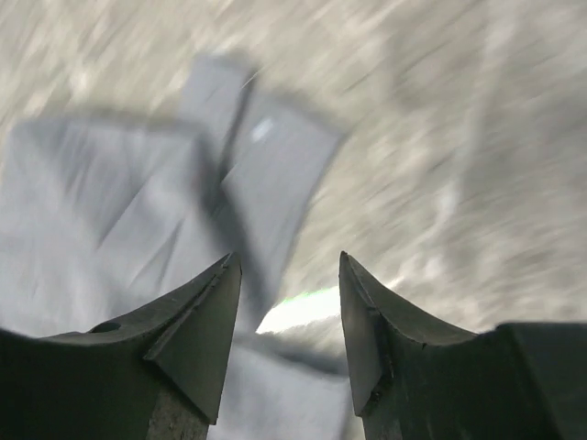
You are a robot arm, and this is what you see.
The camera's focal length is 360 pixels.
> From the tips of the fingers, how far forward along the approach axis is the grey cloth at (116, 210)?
Still 4.4 in.
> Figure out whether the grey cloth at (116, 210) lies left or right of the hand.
I'd say left.
